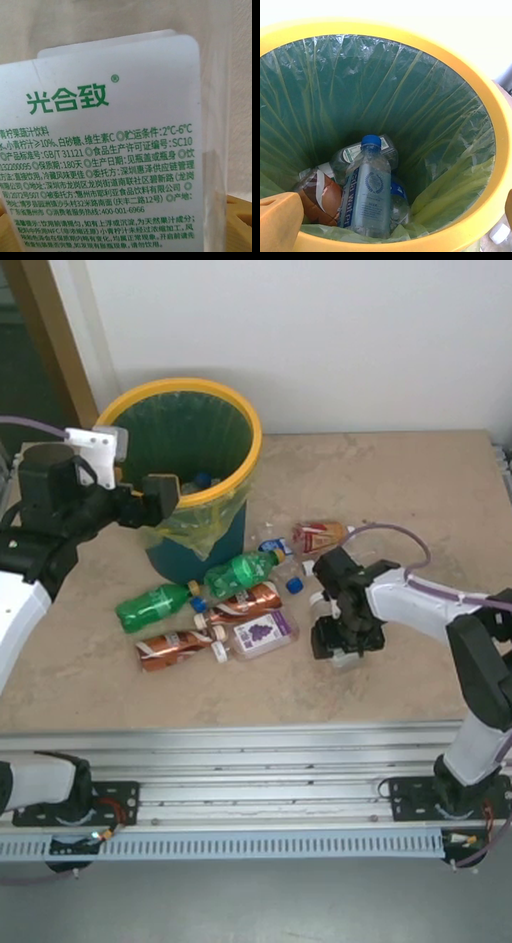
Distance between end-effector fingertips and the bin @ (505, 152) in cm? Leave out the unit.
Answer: 12.2
